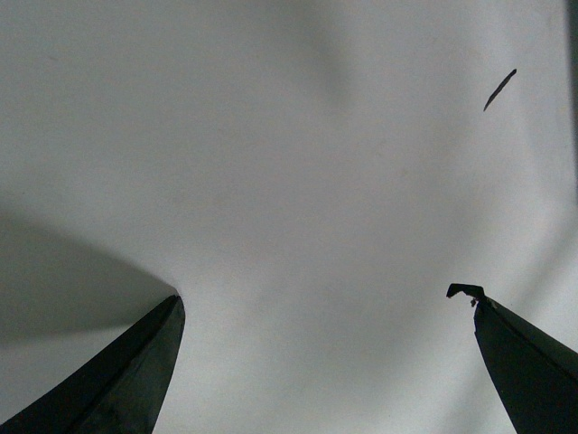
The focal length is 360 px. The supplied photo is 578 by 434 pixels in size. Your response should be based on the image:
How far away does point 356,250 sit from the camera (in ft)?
0.45

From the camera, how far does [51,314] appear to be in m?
0.09

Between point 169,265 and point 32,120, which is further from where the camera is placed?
point 169,265

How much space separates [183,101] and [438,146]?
10.5 centimetres

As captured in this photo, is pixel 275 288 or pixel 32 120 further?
pixel 275 288

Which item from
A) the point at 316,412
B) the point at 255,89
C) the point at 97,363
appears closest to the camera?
the point at 97,363

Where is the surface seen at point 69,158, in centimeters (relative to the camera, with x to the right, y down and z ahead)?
(-4.8, -1.4, 7.8)

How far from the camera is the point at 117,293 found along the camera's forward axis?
0.09 metres

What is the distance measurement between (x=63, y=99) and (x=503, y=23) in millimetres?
159

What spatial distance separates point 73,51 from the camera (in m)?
0.07

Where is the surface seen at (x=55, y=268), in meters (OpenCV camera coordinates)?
(-0.054, 0.011, 0.083)

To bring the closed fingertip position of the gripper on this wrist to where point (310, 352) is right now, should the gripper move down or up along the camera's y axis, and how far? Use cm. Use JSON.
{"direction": "down", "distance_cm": 2.9}

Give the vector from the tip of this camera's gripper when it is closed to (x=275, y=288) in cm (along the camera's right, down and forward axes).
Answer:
(-1.3, 0.1, 1.7)

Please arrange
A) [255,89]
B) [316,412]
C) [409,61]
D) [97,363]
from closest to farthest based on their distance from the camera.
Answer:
[97,363] → [255,89] → [409,61] → [316,412]

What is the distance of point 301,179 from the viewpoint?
112 mm

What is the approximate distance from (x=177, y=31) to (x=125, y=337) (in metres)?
0.07

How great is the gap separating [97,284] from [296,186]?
0.200 ft

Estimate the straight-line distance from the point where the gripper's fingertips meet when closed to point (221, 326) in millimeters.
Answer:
33

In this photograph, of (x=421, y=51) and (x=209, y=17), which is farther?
(x=421, y=51)

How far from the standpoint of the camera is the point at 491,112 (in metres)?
0.16

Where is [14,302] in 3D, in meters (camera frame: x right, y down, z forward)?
(-0.062, 0.018, 0.081)

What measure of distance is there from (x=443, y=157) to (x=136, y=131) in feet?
0.40

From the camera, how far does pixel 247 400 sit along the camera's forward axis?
0.416 feet

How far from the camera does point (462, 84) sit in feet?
0.47

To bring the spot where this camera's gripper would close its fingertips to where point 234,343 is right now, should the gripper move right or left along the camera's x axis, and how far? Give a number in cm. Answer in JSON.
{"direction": "left", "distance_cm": 2.6}

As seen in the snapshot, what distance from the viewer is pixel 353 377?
16.3 centimetres

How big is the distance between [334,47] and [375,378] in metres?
0.15
